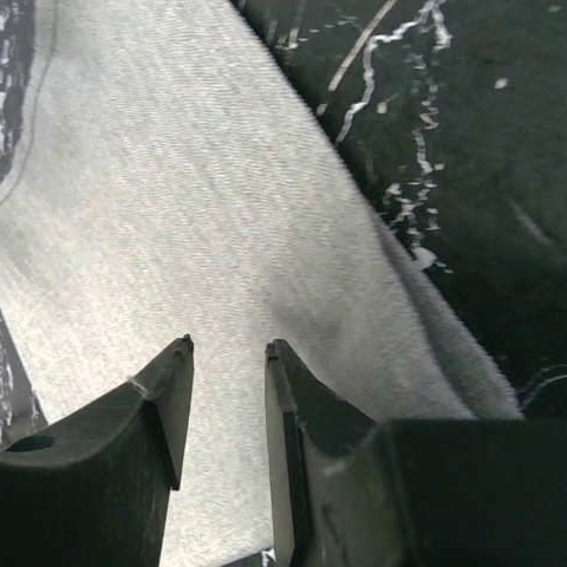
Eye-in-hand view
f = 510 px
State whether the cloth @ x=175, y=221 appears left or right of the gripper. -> Left
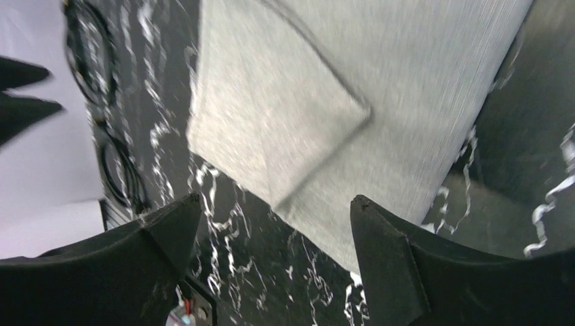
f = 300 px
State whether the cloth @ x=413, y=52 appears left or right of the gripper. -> Right
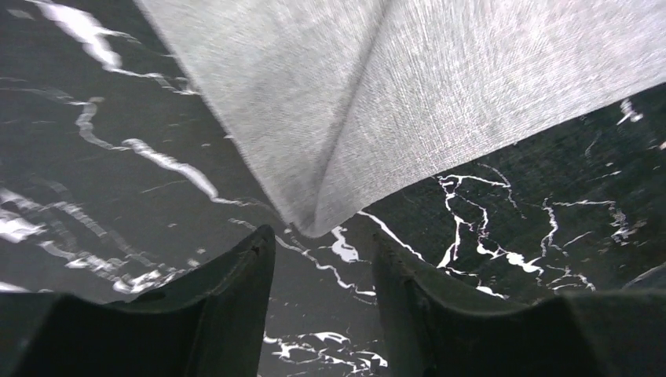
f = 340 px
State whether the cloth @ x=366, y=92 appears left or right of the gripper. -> Right
